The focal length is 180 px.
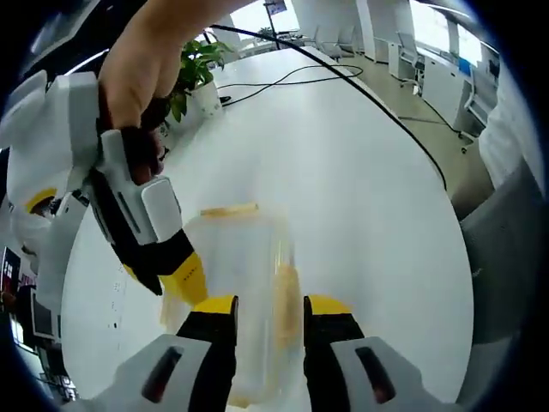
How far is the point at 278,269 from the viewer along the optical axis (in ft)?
0.663

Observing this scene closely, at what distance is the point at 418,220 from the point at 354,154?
14.4cm

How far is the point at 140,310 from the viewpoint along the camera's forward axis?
0.210 meters

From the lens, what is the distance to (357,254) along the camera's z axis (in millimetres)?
186

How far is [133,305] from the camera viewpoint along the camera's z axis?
0.216 m

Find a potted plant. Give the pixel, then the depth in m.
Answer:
(193, 73), 0.340 m

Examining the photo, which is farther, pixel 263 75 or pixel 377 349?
pixel 263 75

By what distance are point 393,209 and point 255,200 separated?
19.5 centimetres

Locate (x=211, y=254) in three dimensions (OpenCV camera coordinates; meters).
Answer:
(-0.082, 0.057, 0.235)

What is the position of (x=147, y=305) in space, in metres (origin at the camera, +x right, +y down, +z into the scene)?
(-0.198, 0.148, 0.213)

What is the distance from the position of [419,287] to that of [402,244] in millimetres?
58

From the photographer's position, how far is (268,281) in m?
0.197

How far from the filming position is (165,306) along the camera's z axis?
206mm

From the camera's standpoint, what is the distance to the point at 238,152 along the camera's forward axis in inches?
13.34

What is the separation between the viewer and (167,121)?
45.2 cm

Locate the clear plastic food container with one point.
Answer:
(244, 283)

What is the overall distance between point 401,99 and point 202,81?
2.726m

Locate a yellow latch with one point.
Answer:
(228,209)

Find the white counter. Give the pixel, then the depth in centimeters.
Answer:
(360, 198), 22.1 centimeters

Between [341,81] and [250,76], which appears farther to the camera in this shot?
[250,76]
